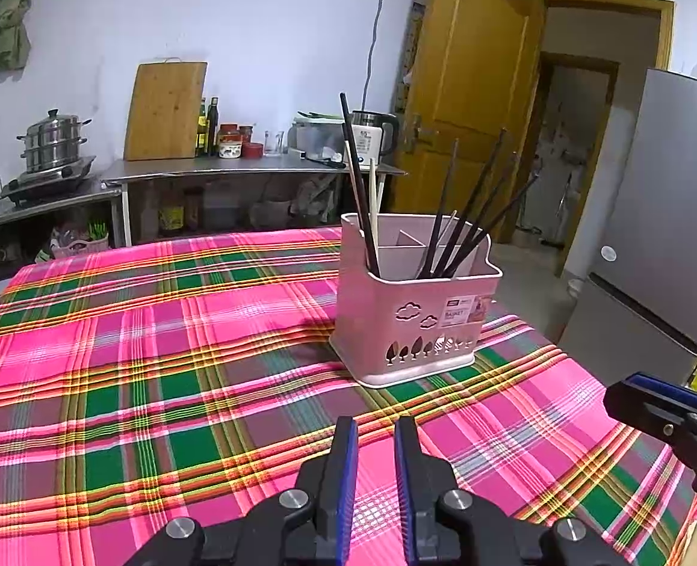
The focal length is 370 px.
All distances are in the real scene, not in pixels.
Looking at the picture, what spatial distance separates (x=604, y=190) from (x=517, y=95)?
1.344 m

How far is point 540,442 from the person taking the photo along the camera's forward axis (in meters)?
0.290

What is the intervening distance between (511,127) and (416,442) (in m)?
2.156

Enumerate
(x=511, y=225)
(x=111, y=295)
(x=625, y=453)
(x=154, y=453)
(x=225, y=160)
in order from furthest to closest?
(x=511, y=225), (x=225, y=160), (x=111, y=295), (x=625, y=453), (x=154, y=453)

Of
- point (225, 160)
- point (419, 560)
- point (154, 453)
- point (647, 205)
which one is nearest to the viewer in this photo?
point (419, 560)

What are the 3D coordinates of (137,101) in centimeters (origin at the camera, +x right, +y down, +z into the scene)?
(-91.4, -81.0, 127.0)

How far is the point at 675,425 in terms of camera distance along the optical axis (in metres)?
0.097

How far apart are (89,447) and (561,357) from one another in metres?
0.533

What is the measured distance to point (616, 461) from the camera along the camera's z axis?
0.266 meters

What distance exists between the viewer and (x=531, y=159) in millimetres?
3178

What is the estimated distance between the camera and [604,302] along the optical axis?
101.2 centimetres

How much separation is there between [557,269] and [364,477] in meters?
3.321

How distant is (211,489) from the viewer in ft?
0.724

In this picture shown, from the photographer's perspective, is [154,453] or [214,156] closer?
[154,453]

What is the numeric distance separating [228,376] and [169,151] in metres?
1.423

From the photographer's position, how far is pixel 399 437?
9.9 centimetres

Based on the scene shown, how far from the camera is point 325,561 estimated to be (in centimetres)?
6.1

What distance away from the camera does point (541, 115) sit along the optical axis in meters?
2.986

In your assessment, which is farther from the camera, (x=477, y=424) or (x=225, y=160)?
(x=225, y=160)

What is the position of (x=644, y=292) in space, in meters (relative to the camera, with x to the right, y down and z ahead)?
(0.910, -0.005, 0.880)

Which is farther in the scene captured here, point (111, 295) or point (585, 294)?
point (585, 294)

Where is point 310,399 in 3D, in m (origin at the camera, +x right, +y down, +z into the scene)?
(-0.035, 0.102, 0.315)

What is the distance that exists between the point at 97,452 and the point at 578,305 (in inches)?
53.32
